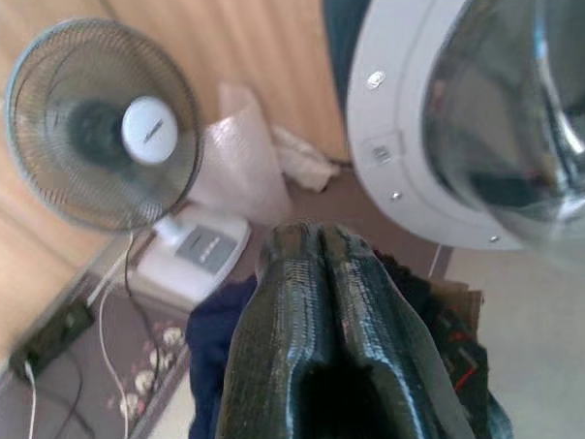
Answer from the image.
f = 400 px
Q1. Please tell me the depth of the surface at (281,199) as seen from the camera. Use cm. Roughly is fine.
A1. Estimated at 94 cm.

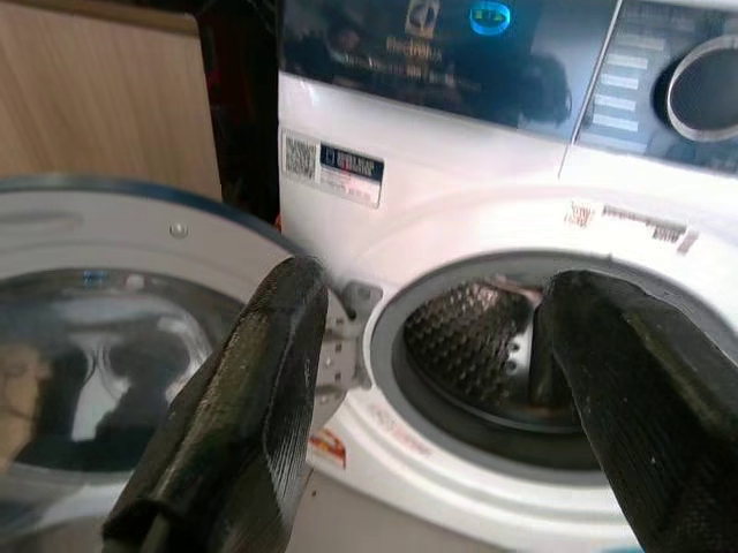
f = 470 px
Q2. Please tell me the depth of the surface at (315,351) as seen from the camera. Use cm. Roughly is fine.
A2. Estimated at 9 cm.

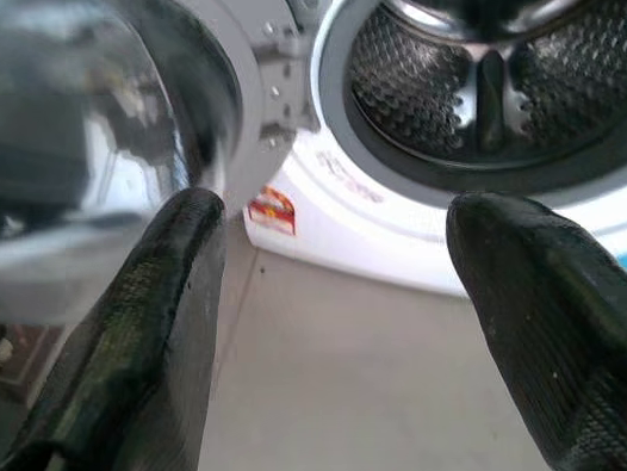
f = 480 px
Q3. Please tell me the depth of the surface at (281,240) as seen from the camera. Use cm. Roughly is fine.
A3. Estimated at 75 cm.

